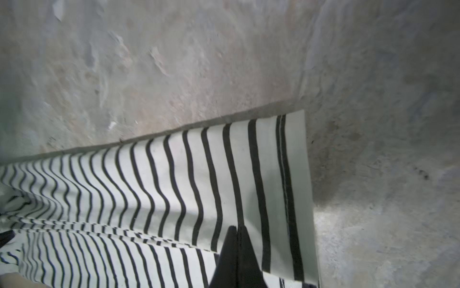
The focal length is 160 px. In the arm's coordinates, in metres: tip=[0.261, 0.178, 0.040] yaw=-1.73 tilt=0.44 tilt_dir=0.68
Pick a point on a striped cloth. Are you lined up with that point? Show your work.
Striped cloth: at (120, 216)
Where the gripper would land: (247, 205)
Offset right in the picture ≈ -0.134 m
Offset up in the picture ≈ -0.035 m
Picture right, in the arm's axes = (cos(yaw), sin(yaw)) = (cos(-1.73), sin(-1.73)) = (-0.159, -0.987)
Picture up, in the arm's axes = (-sin(yaw), cos(yaw)) = (0.987, -0.159)
Move = offset right * picture right + offset up * picture up = -0.134 * (-0.159, -0.987) + (-0.035) * (0.987, -0.159) = (-0.013, 0.138) m
Goal = tip + move = (0.261, 0.178) + (-0.013, 0.138) = (0.248, 0.316) m
Distance to move = sqrt((-0.013)^2 + 0.138^2) = 0.139 m
Lined up (within 0.02 m)? 0.139 >= 0.02, so no
